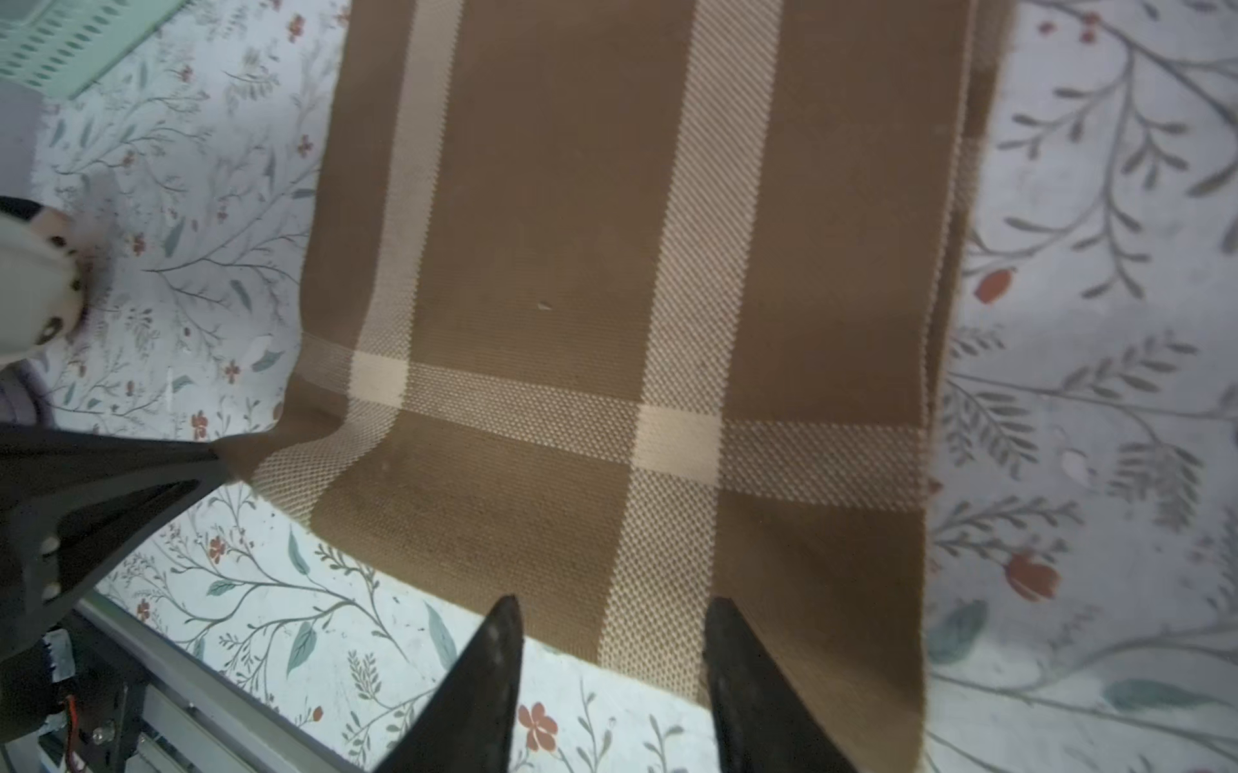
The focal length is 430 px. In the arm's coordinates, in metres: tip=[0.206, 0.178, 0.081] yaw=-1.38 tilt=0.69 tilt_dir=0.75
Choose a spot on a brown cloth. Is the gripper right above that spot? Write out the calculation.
Brown cloth: pixel (625, 291)
Spot straight below the gripper: (688, 551)
Gap right in the picture ≈ -0.023 m
Gap up in the picture ≈ 0.089 m
Picture right, in the arm's axes = (cos(yaw), sin(yaw)) = (cos(-1.38), sin(-1.38)) = (0.190, -0.982)
Picture up, in the arm's axes = (-sin(yaw), cos(yaw)) = (0.982, 0.190)
Move = gap right × picture right + gap up × picture up = -0.023 × (0.190, -0.982) + 0.089 × (0.982, 0.190) = (0.083, 0.039) m
New position = tip + move = (0.206, 0.178) + (0.083, 0.039) = (0.289, 0.217) m
Distance to move = √(0.083² + 0.039²) = 0.092 m
Lined up (within 0.02 m)? 0.092 ≥ 0.02, so no
